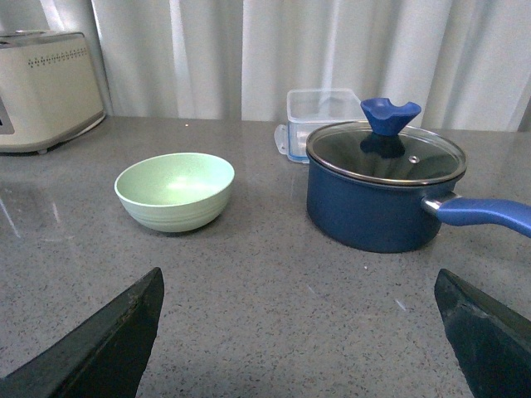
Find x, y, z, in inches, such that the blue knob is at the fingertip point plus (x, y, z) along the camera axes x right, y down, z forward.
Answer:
(4.6, -4.2, 9.2)
